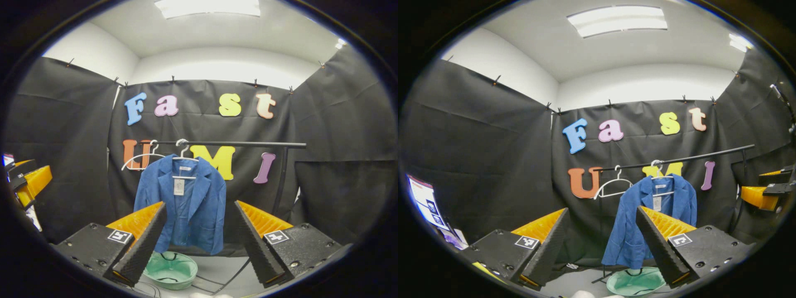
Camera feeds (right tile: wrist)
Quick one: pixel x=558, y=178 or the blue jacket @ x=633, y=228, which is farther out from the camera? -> Pixel x=558, y=178 sits farther back.
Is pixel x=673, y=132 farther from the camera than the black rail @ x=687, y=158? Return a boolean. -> true
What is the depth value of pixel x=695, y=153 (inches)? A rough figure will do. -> Estimated at 34 in.
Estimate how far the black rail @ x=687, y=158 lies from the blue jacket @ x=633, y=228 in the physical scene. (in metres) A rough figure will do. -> roughly 0.41 m
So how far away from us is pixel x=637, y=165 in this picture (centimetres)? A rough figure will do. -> I'd estimate 62 cm.
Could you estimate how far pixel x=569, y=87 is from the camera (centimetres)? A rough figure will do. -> Its depth is about 192 cm.
